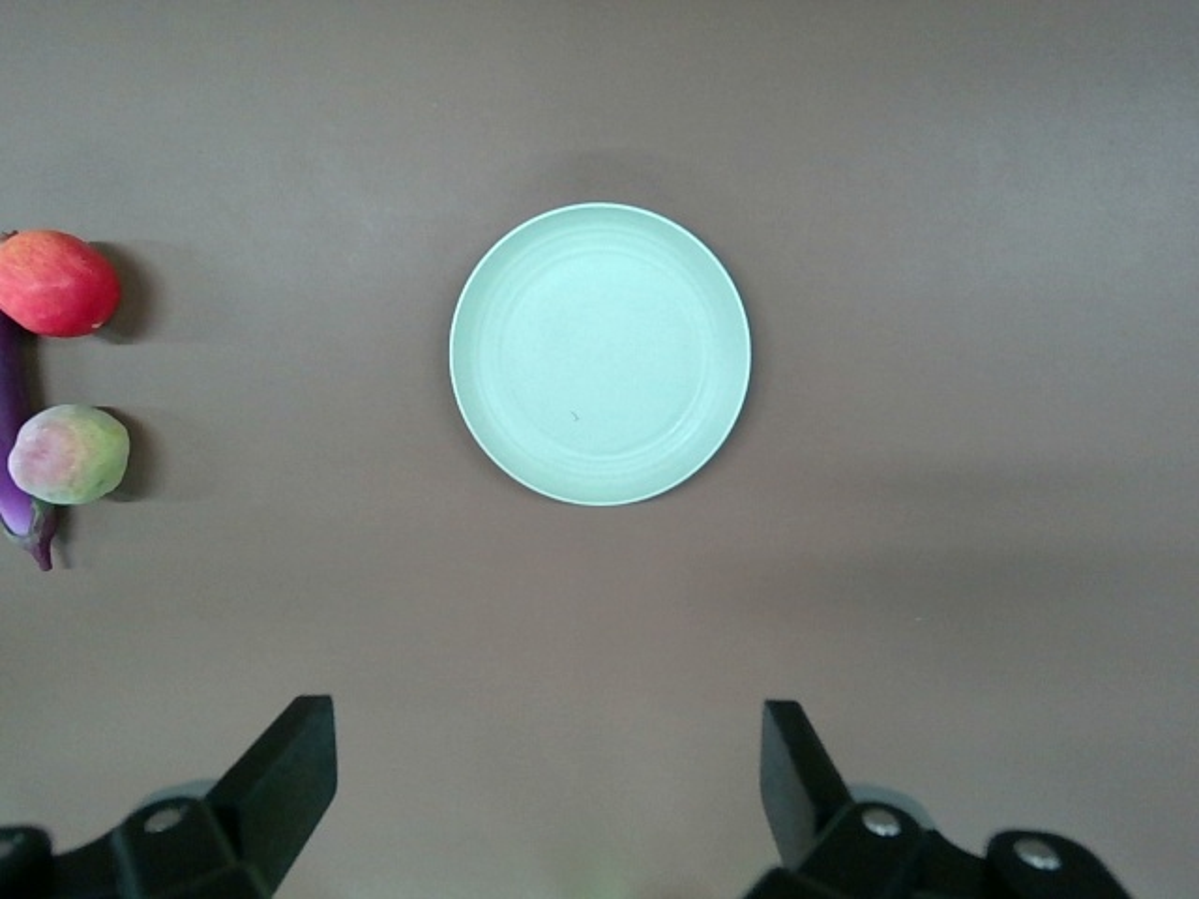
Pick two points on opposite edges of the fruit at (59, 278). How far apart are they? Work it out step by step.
True size ≈ 7.5 cm
Endpoints: (59, 233), (59, 336)
Size in the image = 336 - 233 = 103 px
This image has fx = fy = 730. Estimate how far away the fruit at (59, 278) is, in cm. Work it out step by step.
Distance from the camera = focal length * true size / size in the image = 730 * 7.5 / 103 = 53.2 cm
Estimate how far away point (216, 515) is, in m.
0.614
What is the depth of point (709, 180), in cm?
54.2
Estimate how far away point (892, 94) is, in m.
0.524
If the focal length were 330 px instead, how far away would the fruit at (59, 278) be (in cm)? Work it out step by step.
Distance from the camera = focal length * true size / size in the image = 330 * 7.5 / 103 = 24.0 cm
